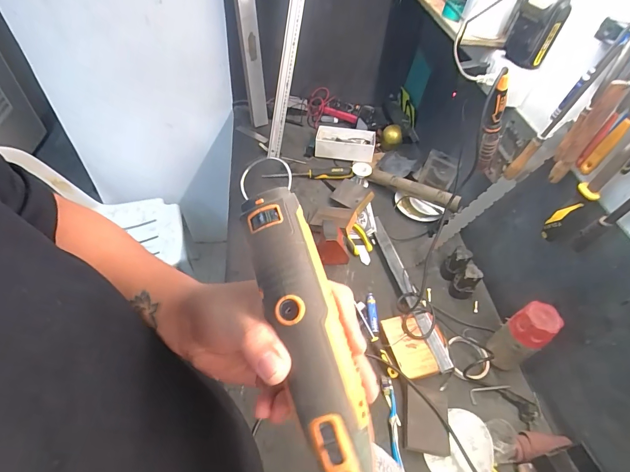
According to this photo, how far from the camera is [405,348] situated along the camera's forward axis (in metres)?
0.67

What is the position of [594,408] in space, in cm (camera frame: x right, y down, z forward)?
(44.5, 27.5, 55.1)

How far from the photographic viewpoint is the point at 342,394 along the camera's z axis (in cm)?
20.0

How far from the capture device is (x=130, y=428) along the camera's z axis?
231 mm

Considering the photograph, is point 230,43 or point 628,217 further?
point 230,43

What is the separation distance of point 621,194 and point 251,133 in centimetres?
93.1

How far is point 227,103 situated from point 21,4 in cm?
58.5

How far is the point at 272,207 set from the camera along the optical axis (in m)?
0.24

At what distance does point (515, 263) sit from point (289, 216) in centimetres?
63.5

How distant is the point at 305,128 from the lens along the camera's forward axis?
1.14 meters

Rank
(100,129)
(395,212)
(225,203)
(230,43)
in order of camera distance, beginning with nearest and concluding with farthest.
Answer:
(395,212), (230,43), (100,129), (225,203)

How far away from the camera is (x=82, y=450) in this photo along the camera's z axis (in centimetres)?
19.1

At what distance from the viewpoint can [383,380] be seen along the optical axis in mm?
642

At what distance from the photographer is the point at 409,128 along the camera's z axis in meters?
1.16

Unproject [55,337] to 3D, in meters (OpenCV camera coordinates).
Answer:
(-0.147, 0.057, 0.196)

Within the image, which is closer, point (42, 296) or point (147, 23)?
point (42, 296)

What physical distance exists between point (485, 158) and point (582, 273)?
28.0 cm

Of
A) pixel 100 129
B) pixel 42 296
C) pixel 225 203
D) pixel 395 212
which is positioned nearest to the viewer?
pixel 42 296

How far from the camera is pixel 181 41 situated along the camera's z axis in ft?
3.42

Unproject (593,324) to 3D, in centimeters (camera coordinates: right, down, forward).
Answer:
(43.3, 13.8, 53.8)

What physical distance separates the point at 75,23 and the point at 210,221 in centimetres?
78.7

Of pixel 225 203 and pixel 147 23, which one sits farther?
pixel 225 203

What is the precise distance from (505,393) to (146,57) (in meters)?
1.31
